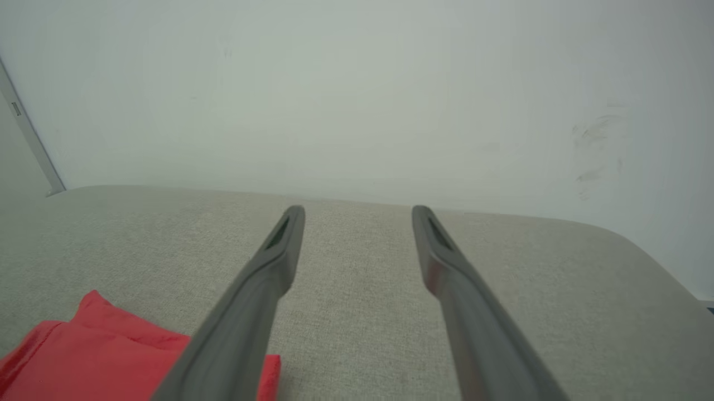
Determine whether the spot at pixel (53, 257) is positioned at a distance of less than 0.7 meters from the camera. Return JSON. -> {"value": true}
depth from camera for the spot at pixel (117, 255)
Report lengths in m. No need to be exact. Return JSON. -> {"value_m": 0.34}
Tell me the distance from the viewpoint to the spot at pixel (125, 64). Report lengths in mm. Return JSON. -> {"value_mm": 624}
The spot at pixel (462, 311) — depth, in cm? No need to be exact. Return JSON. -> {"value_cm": 7}
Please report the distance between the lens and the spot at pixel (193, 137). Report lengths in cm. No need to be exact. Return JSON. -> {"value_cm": 68}
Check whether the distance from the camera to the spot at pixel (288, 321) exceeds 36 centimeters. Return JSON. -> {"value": false}
